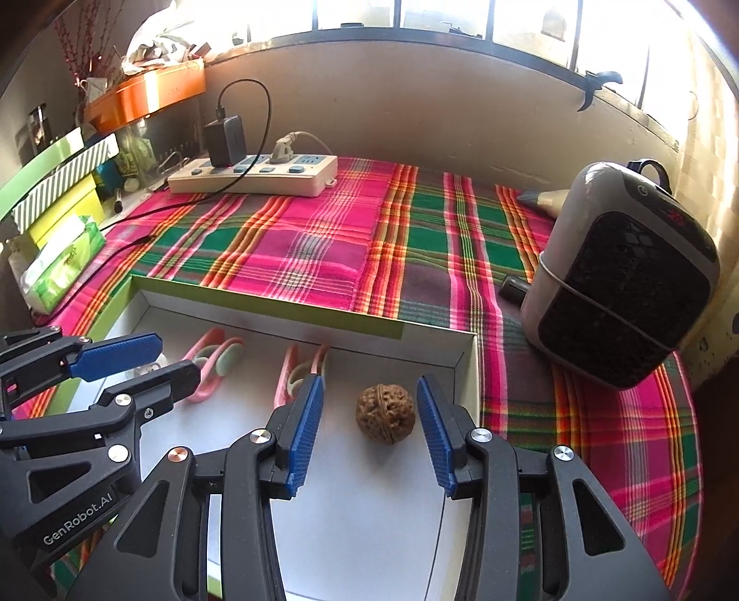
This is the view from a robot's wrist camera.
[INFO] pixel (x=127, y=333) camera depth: 0.160 metres.
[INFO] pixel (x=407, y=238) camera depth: 0.249 metres.
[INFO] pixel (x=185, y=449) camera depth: 0.065 metres.
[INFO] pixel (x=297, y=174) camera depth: 0.282 metres.
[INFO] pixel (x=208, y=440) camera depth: 0.127 metres.
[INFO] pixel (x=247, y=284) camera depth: 0.203 metres.
